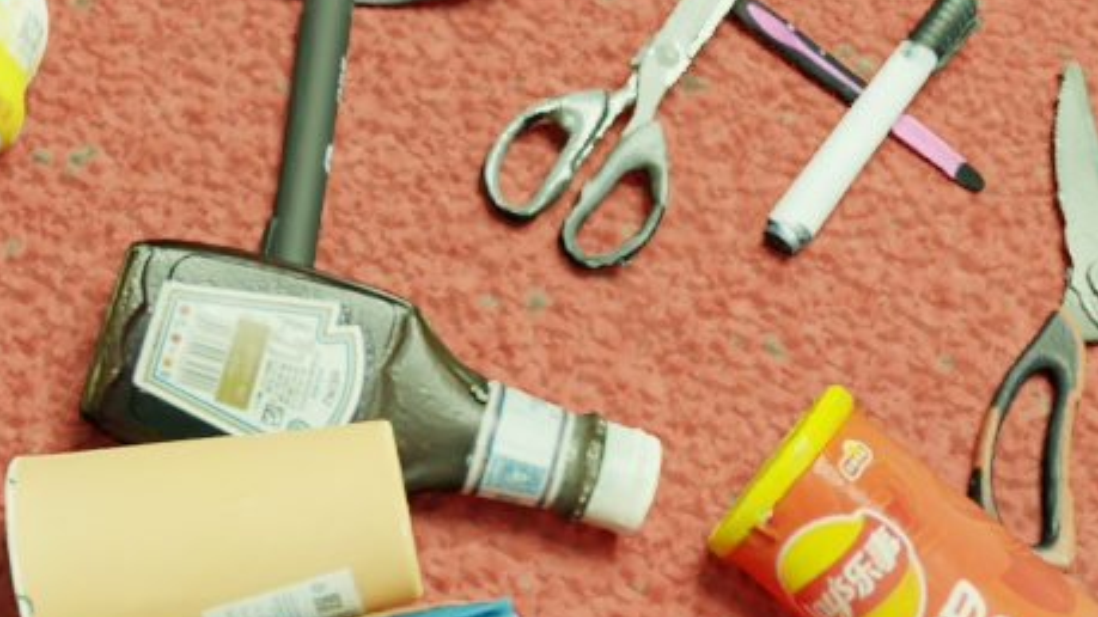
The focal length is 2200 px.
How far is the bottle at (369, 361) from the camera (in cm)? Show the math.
Edges: (97, 339), (659, 442)
Actual span ≈ 19.6 cm
Span in pixels = √((659 - 97)² + (442 - 339)²) = 571 px
Distance from the camera = focal length · actual span / span in pixels = 2200 · 19.6 / 571 = 75.5 cm
